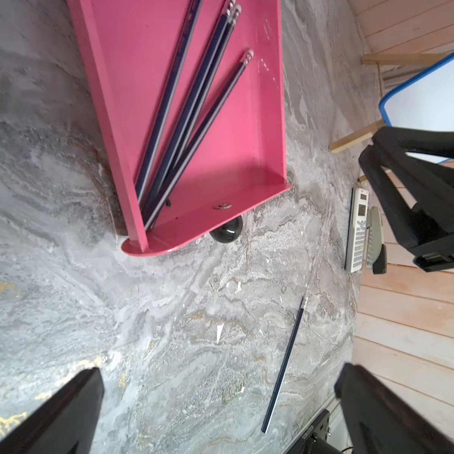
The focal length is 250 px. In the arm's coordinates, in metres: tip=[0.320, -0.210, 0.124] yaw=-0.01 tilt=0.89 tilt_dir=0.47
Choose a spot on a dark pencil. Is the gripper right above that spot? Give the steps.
Dark pencil: at (160, 112)
Going straight down, the gripper lands at: (98, 301)
Error right in the image ≈ 0.041 m
Error up in the image ≈ 0.119 m
Image right, in the arm's axes = (cos(yaw), sin(yaw)) = (cos(-0.01), sin(-0.01)) = (1.000, -0.010)
Image up, in the arm's axes = (-sin(yaw), cos(yaw)) = (0.010, 1.000)
Move = error right × image right + error up × image up = 0.041 × (1.000, -0.010) + 0.119 × (0.010, 1.000) = (0.042, 0.119) m
Target = tip + move = (0.320, -0.210) + (0.042, 0.119) = (0.362, -0.091) m
Distance to move = √(0.042² + 0.119²) = 0.126 m
Lined up (within 0.02 m)? 0.126 ≥ 0.02, so no
